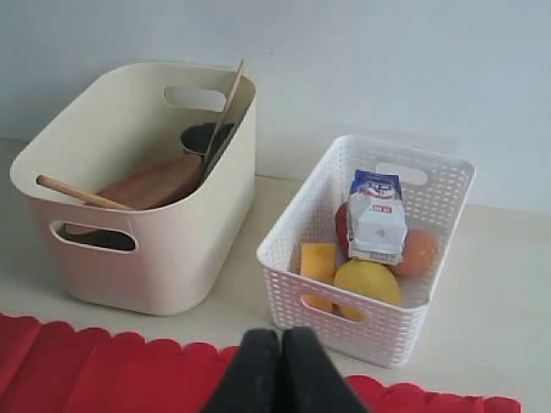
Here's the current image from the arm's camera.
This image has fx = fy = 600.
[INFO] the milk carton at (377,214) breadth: 0.048 metres
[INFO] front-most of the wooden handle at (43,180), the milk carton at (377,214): the wooden handle
